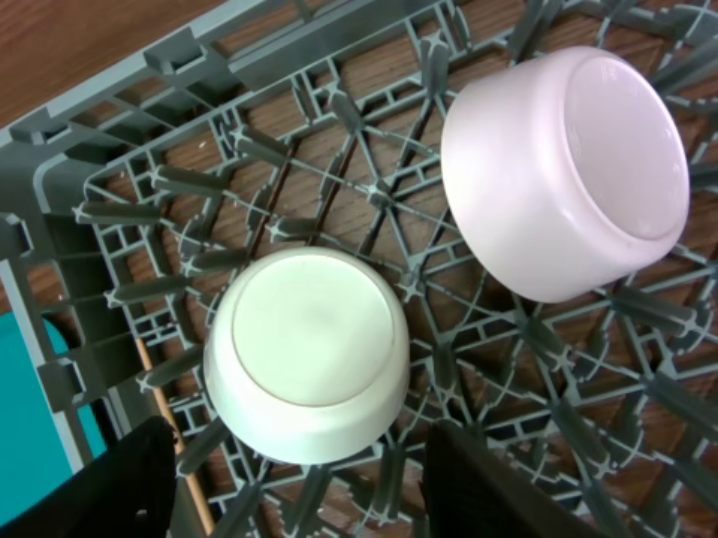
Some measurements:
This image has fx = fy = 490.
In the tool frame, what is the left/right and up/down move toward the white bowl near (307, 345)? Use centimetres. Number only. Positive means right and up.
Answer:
(0.4, -6.2)
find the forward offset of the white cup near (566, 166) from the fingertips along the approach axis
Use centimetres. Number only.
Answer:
11.0
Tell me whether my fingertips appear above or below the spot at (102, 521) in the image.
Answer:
above
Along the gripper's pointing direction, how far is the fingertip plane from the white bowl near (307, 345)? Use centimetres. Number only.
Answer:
12.8
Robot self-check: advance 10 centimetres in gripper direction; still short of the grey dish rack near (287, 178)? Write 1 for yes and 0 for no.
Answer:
1
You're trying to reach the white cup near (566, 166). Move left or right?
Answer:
right
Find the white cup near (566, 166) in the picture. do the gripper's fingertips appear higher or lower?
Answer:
lower
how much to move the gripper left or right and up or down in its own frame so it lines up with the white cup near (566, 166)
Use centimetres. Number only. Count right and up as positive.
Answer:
(10.0, 3.0)
